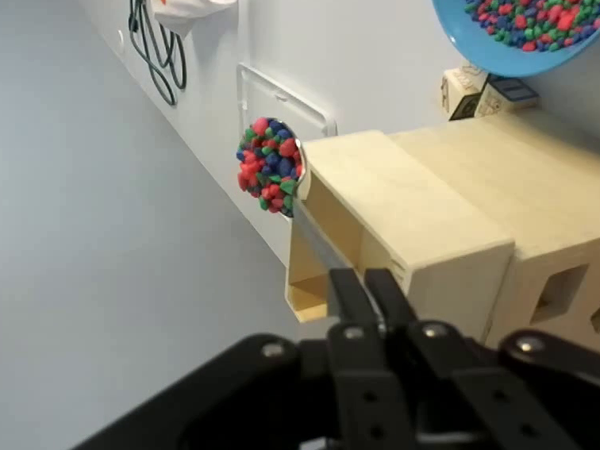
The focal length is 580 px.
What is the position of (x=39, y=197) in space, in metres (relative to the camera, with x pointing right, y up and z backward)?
(-0.580, 0.062, -1.260)

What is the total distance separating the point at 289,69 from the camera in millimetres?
852

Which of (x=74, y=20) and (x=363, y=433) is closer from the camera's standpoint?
(x=363, y=433)

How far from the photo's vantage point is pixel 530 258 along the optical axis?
29.8 cm

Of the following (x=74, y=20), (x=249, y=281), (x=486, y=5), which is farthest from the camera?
(x=74, y=20)

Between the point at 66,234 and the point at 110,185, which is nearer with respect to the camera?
the point at 66,234

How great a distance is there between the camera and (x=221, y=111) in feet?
3.916

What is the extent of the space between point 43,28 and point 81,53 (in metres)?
0.530

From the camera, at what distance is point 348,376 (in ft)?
0.346

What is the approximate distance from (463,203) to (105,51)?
2.317 m

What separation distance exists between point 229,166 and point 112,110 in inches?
27.76

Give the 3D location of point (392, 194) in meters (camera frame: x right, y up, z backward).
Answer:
(0.049, 0.016, -0.315)

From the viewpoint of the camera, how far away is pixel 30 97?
72.27 inches

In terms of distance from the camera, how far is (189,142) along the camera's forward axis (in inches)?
59.60

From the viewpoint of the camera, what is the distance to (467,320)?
0.990 feet

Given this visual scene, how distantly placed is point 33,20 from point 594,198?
9.922ft

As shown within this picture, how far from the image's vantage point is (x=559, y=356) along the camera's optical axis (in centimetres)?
11.9

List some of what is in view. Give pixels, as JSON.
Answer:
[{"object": "spoon", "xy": [317, 236]}]
